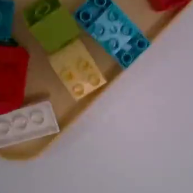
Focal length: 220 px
Prompt: Measure the green block at 52,26 to the blue block at 112,28, straight line. [cm] Number only.
Response: 5

Prompt: Judging by the image, how wide do you think the pale yellow block at 77,69 is? [cm] Number only.
Response: 3

Prompt: How wide is the blue block at 112,28 from the gripper's point of view? [cm] Number only.
Response: 3

Prompt: Along the viewing direction, how far away is the green block at 52,26? [cm] Number only.
Response: 17

Prompt: How long is the blue block at 112,28 from one end to the other? [cm] Number only.
Response: 6

